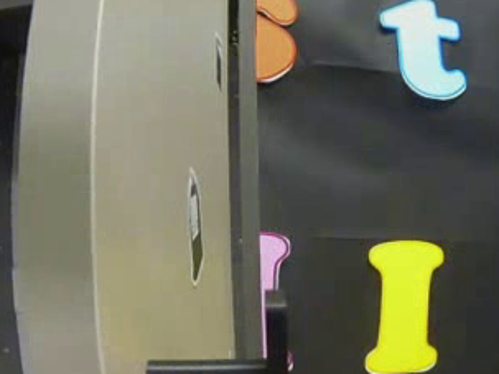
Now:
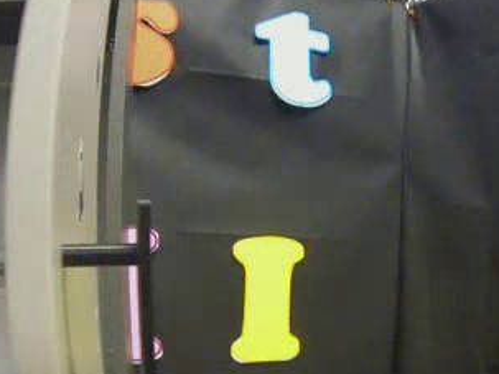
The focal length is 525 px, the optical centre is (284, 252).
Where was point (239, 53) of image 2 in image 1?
[365, 44]
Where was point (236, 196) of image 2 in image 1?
[370, 198]
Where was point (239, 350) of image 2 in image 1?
[374, 361]
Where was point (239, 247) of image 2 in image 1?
[375, 253]
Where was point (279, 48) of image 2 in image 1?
[407, 37]
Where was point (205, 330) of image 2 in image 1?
[338, 341]
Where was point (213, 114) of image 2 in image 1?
[342, 110]
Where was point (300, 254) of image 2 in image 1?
[439, 259]
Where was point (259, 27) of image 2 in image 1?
[384, 15]
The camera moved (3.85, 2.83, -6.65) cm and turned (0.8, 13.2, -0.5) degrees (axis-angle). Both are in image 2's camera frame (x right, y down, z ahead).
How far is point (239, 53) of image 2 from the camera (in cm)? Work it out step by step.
Match in image 1: (365, 44)
Lens distortion: too large to triangulate
Estimated depth ≈ 109.1 cm
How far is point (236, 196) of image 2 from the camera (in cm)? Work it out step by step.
Match in image 1: (370, 198)
Lens distortion: too large to triangulate
Estimated depth ≈ 110.7 cm
